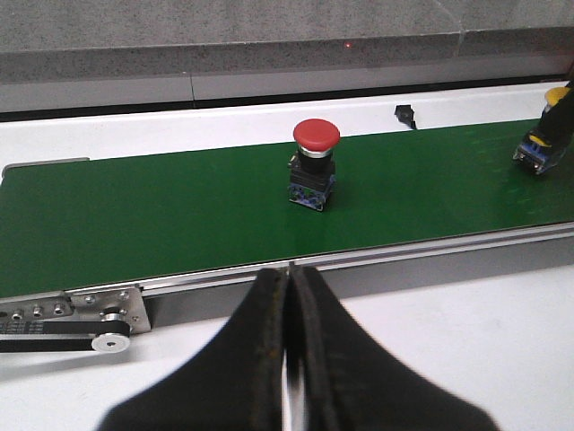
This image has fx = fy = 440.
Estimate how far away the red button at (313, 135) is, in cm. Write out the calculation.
Physical span ~ 3.5 cm
Opposite edges: (293, 135), (339, 135)
Apparent span = 339 - 293 = 46 px
Distance = focal length * physical span / apparent span = 440 * 3.5 / 46 = 33.5 cm
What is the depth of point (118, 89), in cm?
58.3
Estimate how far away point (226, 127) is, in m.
0.59
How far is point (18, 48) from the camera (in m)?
0.52
